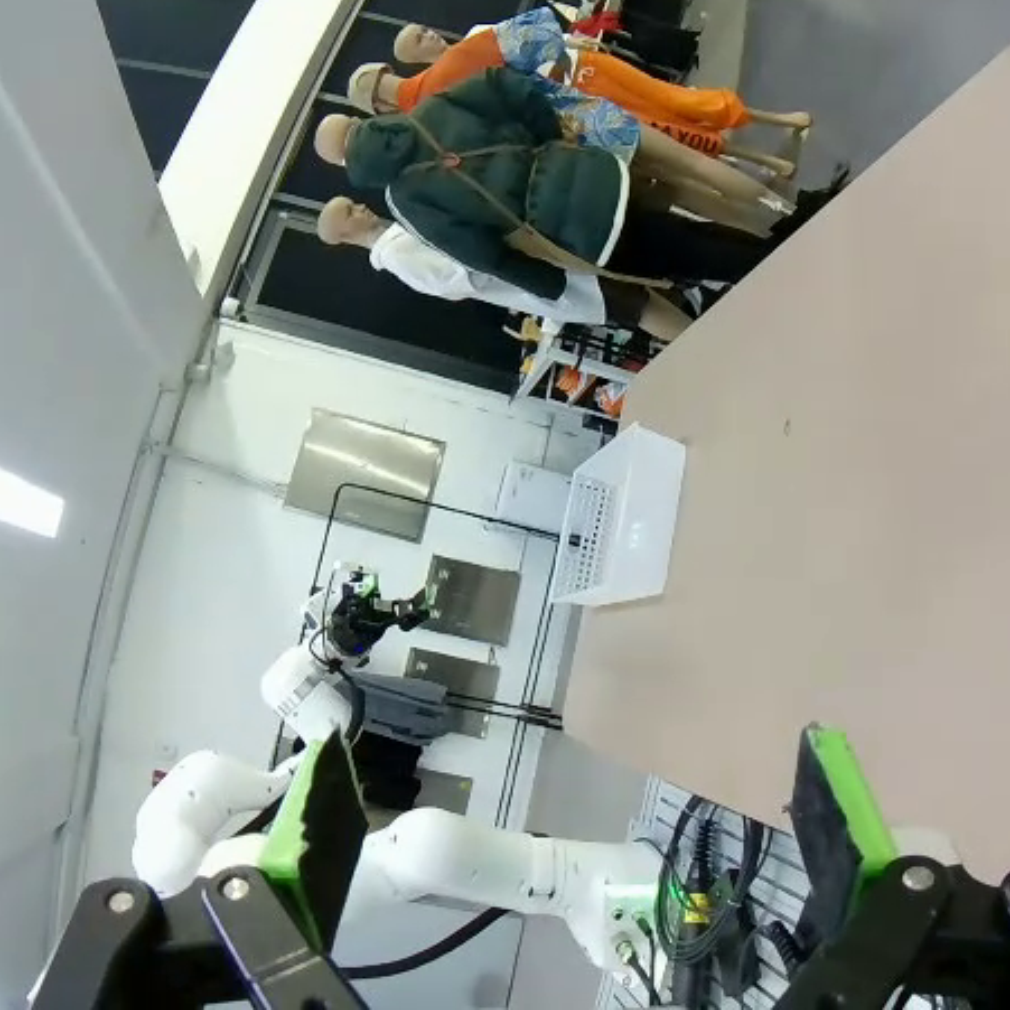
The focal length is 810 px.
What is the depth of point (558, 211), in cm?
206.7
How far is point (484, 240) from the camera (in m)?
2.118
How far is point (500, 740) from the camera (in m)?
4.088
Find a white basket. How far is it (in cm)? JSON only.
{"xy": [628, 549], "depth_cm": 97.1}
